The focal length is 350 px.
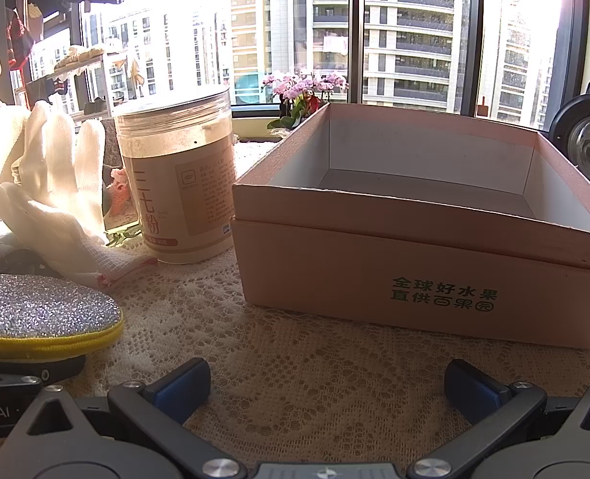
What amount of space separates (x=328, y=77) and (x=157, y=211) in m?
1.707

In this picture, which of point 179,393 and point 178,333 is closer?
point 179,393

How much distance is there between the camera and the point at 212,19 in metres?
1.956

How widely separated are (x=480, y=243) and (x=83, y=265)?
0.697ft

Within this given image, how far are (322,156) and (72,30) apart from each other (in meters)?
2.721

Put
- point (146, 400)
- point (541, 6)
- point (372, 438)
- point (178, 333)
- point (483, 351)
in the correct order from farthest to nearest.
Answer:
1. point (541, 6)
2. point (178, 333)
3. point (483, 351)
4. point (372, 438)
5. point (146, 400)

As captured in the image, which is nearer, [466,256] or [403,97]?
[466,256]

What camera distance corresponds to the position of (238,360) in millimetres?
148

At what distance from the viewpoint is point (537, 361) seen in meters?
0.130

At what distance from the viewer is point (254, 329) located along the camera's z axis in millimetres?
164

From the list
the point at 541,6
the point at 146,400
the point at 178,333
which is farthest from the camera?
the point at 541,6

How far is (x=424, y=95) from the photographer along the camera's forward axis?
1.893 meters

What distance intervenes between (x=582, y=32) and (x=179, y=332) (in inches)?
94.98

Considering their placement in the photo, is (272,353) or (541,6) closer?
(272,353)

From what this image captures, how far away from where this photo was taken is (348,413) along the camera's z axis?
0.123m

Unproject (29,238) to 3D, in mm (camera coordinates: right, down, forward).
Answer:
(-176, -6, 189)

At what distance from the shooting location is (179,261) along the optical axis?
21.2 cm

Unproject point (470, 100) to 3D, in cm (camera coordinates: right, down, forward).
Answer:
(99.1, -83.5, 179.3)

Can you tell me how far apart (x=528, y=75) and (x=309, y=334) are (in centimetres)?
230.9

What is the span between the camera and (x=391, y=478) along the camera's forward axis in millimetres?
48

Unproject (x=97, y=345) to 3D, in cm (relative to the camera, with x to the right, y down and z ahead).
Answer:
(-7.6, 3.8, 11.7)

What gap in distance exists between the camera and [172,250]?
0.686 feet

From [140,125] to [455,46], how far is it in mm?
2087
